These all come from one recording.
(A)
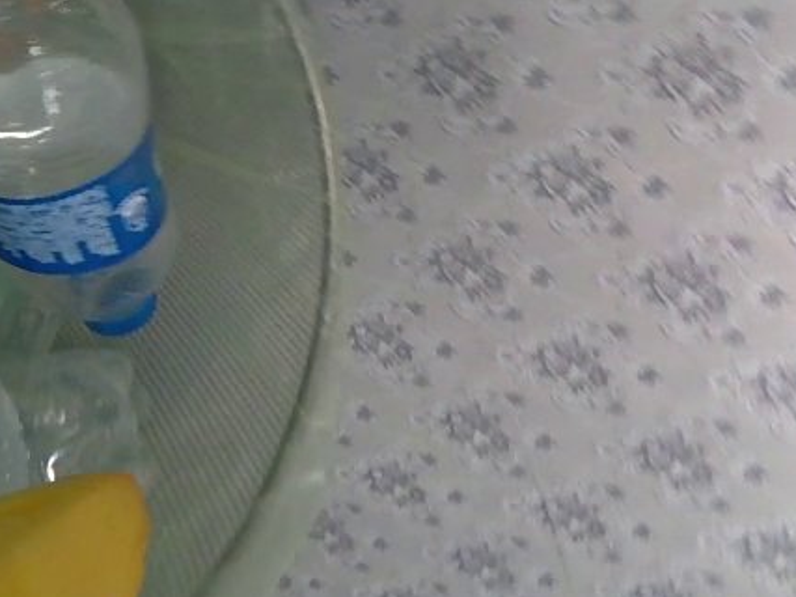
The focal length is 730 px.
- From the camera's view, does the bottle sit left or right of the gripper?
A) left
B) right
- A
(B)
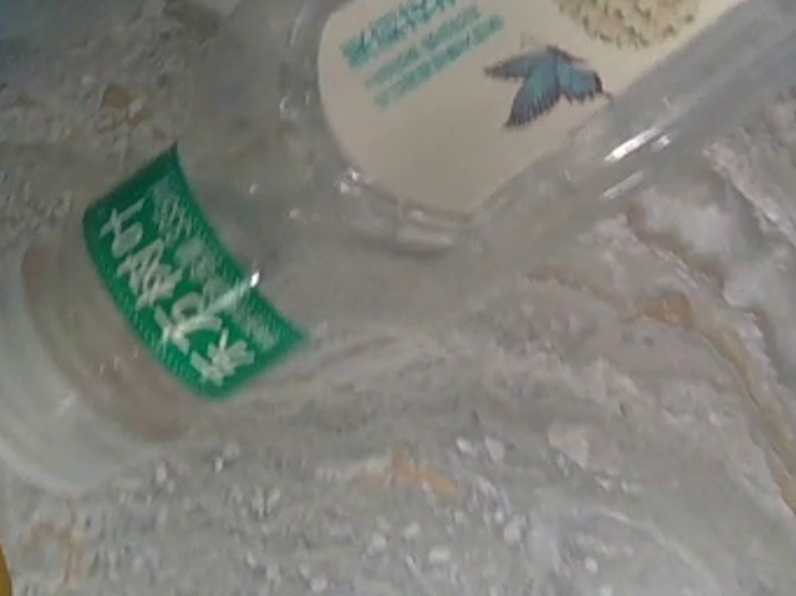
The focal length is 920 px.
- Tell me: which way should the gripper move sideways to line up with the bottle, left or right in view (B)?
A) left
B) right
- B
